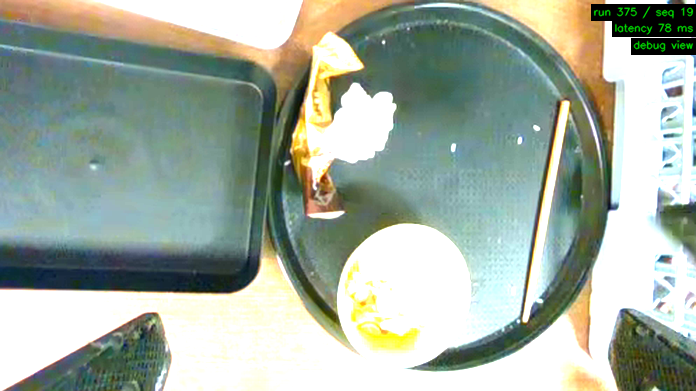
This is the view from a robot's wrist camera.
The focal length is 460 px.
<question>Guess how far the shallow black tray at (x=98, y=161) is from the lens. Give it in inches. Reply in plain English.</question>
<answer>Its depth is about 14.4 inches.</answer>
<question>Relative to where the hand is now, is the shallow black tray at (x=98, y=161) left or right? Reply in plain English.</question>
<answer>Going by the photo, left.</answer>
